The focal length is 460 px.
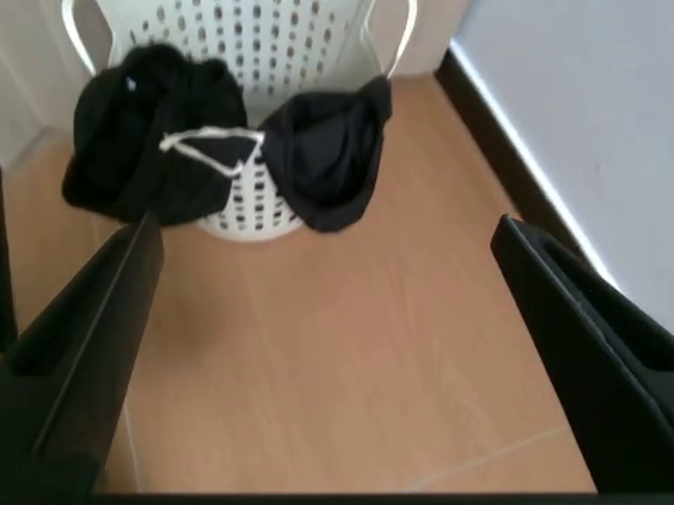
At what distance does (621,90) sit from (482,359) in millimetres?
487

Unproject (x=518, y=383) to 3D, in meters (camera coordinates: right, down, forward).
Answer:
(0.318, 0.232, 0.838)

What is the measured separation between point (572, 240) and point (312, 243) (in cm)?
48.7

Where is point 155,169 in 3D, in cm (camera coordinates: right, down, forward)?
(-20.5, -9.4, 49.8)

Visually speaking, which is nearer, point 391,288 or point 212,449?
point 212,449

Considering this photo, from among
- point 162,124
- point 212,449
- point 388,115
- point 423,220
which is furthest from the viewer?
point 423,220

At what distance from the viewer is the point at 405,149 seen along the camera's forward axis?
104.7cm

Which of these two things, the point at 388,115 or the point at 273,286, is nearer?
the point at 388,115

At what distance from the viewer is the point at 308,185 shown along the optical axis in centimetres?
64.3

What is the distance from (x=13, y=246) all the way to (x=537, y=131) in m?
1.017

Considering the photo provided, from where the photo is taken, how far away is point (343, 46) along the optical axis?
800 mm

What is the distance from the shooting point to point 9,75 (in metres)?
0.760

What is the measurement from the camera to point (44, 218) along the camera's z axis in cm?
83.0

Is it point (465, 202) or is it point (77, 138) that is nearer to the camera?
point (77, 138)

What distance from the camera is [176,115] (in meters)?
0.532

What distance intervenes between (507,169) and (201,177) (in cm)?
71.1

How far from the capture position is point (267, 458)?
711 millimetres

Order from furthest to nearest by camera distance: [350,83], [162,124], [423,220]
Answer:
[423,220]
[350,83]
[162,124]

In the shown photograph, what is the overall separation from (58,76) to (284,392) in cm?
67.5

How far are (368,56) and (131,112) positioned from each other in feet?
1.315

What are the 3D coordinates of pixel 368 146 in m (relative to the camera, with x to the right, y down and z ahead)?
(0.041, -0.143, 0.625)

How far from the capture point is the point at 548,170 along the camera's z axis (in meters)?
0.914

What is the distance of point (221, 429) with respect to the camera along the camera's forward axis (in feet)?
2.355
